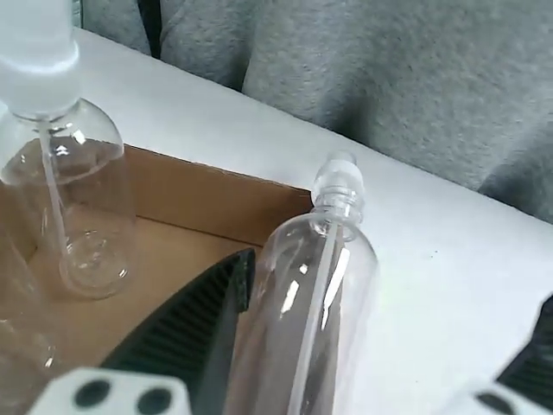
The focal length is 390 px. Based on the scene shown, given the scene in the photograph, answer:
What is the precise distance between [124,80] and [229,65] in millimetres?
84

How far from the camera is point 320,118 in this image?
0.317 m

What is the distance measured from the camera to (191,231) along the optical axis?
222 mm

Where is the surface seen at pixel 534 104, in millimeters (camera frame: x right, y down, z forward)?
(154, -64, 240)

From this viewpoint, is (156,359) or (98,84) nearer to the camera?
(156,359)

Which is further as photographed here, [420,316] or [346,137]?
[346,137]

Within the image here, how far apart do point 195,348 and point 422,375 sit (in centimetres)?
15.7

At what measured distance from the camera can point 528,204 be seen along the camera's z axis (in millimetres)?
298

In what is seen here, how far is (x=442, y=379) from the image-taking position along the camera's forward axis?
20.4 cm

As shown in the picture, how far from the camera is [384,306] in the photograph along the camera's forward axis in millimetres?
226

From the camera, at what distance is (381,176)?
0.970 feet

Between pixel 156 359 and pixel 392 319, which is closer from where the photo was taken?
pixel 156 359

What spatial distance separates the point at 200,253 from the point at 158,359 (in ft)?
0.437

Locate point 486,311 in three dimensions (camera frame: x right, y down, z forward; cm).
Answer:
(12.3, 6.3, 23.8)

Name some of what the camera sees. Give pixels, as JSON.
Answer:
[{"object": "clear bottle", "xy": [311, 303]}]

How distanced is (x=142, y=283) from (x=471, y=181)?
244 millimetres

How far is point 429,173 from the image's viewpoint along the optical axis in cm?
30.8

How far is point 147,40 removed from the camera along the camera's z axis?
1.080 ft
